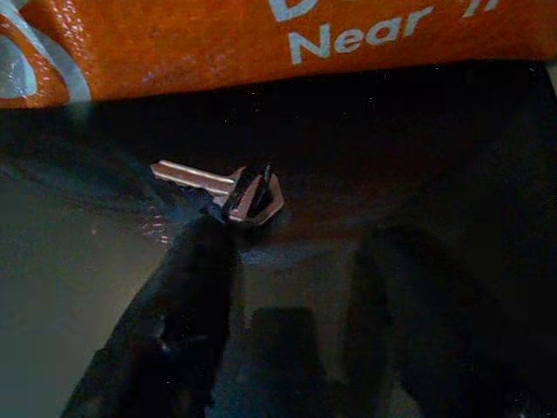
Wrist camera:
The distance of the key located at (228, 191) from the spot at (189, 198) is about 0.6 inches.
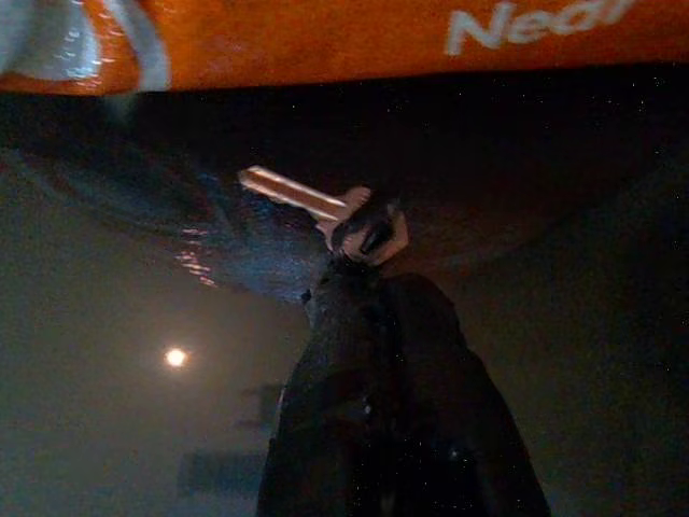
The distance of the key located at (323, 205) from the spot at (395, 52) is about 1.5 inches.
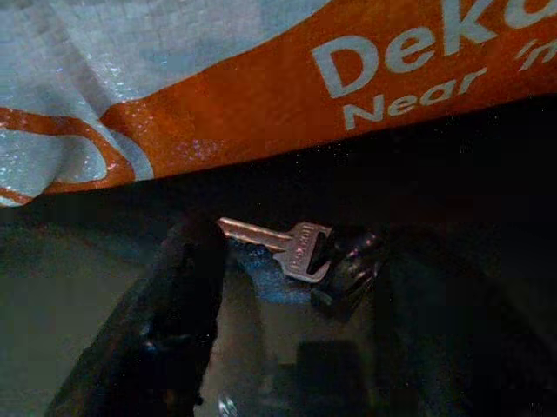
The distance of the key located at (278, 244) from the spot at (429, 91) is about 2.5 inches.
